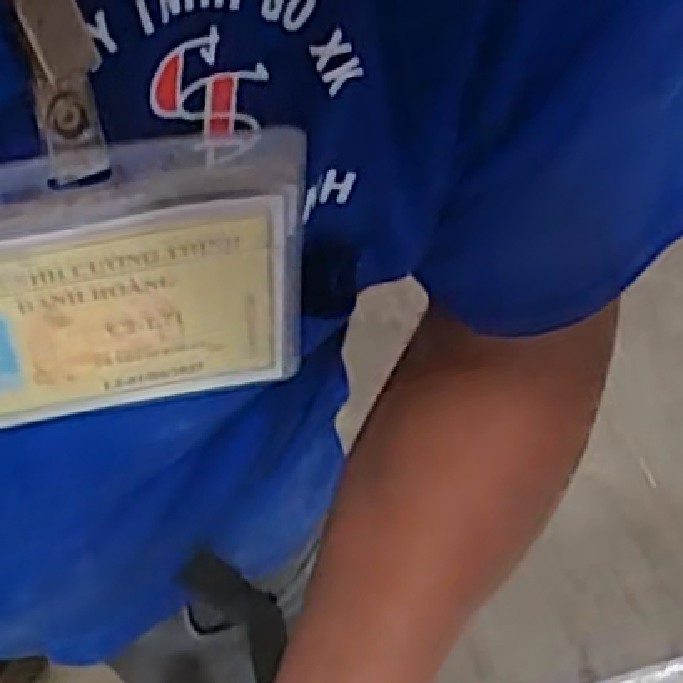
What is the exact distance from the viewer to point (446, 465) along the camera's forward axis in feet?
1.442

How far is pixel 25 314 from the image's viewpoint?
0.828ft

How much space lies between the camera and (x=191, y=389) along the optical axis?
28.9 cm

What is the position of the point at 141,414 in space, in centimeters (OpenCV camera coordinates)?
(-5.5, 2.0, 29.5)

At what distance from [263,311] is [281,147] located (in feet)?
0.164

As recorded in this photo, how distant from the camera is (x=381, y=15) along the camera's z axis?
0.233 metres

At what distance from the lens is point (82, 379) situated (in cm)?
27.3

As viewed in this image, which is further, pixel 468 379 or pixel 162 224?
pixel 468 379

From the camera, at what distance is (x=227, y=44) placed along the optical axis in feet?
0.741

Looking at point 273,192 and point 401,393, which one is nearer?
point 273,192

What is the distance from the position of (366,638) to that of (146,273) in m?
0.251

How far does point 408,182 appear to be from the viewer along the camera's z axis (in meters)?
0.272

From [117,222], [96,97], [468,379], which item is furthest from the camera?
[468,379]

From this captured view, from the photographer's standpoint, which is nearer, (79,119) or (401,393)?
(79,119)

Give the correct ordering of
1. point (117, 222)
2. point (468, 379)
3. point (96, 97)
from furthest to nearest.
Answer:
point (468, 379)
point (117, 222)
point (96, 97)

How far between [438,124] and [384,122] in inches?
0.59

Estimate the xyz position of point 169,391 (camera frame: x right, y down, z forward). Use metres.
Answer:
(-0.046, 0.013, 0.287)

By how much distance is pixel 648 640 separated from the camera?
1.459 m

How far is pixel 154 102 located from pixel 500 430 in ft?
0.792

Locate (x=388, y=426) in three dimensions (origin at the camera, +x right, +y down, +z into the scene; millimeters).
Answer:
(20, 37, 466)

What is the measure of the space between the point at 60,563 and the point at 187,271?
0.183m

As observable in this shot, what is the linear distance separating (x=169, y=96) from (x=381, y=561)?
0.896 ft

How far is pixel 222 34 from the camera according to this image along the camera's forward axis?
8.83 inches
